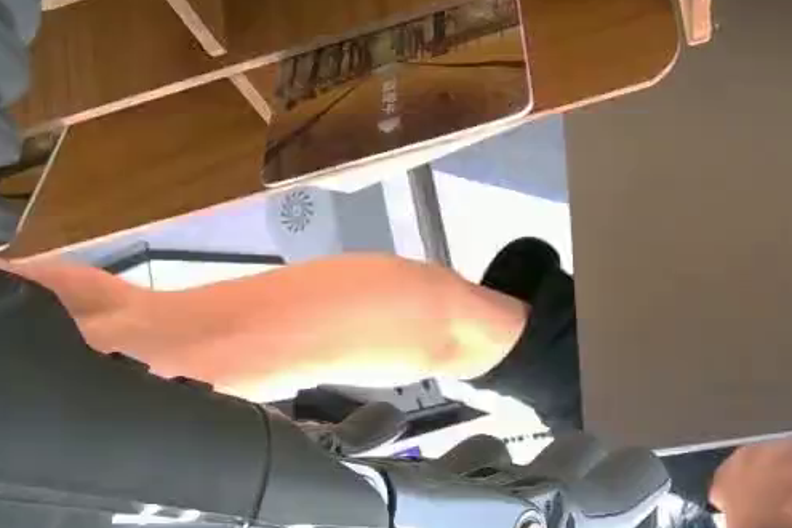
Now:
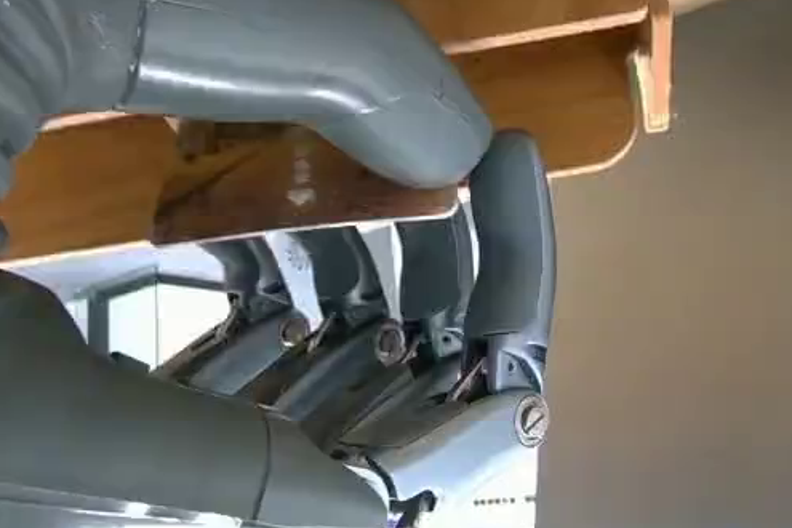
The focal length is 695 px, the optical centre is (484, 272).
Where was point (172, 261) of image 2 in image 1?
[162, 233]
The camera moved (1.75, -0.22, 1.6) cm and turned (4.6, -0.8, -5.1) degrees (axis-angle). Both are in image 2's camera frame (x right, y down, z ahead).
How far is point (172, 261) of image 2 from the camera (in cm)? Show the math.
In image 1: (162, 233)
Lens distortion: small
With the camera's turn undone = (162, 233) rotated by (-4.6, 0.8, 5.1) degrees = (177, 261)
Disparity in x = 177 - 172 = 5 px, too small to triangulate
Estimated depth ≈ 317.3 cm
